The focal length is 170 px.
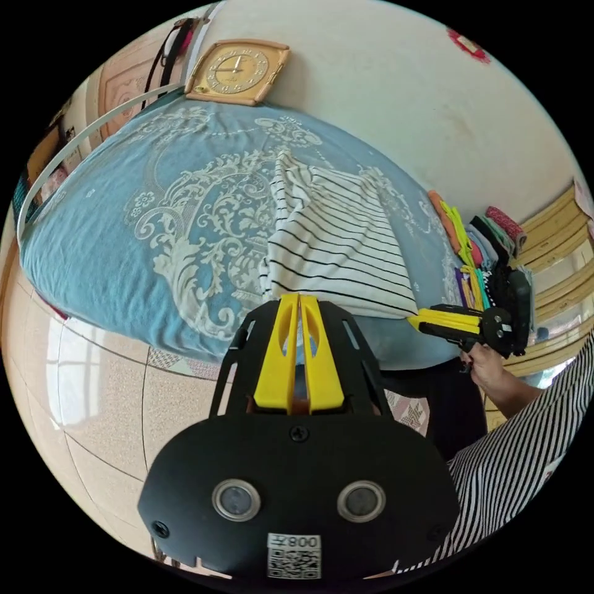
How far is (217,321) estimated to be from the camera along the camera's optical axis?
22.8cm

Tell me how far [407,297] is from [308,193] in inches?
12.53

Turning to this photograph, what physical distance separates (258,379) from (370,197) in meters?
0.609

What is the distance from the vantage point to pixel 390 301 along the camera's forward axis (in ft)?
1.038

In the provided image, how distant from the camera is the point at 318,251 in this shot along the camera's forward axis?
0.306 m

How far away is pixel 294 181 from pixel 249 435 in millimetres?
443

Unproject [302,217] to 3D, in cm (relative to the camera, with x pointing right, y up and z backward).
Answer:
(0.8, 16.7, -31.8)

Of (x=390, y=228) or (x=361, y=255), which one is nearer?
(x=361, y=255)

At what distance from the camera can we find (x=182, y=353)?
27.5 centimetres

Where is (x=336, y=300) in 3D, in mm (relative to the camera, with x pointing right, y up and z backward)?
(63, 4, -282)

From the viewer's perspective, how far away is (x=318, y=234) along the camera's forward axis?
320 millimetres

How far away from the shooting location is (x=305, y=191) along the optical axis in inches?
13.57

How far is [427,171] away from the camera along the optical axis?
2.628ft

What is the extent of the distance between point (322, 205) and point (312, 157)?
0.953ft

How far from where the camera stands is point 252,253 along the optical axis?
0.927 ft

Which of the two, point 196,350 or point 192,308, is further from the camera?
point 196,350

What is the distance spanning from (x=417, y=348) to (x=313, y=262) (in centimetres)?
35.1

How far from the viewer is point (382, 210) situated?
480 millimetres

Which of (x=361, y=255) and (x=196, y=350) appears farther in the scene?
(x=361, y=255)

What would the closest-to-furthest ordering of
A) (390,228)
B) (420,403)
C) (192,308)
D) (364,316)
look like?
(192,308), (364,316), (390,228), (420,403)

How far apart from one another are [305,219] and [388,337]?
11.71 inches

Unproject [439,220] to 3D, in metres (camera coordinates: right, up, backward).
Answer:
(0.916, 0.532, -0.828)

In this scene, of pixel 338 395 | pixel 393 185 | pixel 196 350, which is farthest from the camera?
pixel 393 185
